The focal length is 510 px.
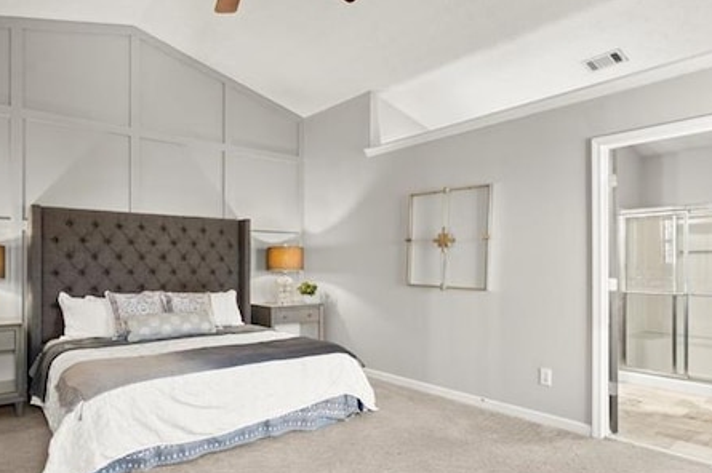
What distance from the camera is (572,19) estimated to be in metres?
3.53

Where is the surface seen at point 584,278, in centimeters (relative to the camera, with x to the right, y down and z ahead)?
(156, 30, 354)

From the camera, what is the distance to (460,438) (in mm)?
3340

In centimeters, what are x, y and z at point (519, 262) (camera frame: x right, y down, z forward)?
(124, 21, 393)

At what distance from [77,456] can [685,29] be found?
4361 mm

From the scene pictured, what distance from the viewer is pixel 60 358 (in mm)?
3258

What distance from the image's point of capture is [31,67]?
419 cm

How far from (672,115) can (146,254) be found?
4.20 meters

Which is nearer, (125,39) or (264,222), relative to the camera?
(125,39)

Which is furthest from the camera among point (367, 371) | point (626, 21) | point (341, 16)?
point (367, 371)

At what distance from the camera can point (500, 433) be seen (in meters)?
3.44

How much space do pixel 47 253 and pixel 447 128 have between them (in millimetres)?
3481

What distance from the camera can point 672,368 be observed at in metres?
5.09

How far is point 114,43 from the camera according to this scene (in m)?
4.64

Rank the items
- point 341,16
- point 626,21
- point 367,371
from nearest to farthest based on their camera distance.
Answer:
1. point 626,21
2. point 341,16
3. point 367,371

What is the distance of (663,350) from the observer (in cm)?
523

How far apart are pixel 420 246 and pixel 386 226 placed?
48 centimetres

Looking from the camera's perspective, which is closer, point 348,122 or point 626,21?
point 626,21

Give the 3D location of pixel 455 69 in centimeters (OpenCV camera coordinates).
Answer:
(85, -144, 450)

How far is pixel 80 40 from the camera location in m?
4.45

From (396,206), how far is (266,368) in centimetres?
228

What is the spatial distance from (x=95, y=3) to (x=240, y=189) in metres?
2.07

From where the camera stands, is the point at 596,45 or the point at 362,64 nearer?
the point at 596,45
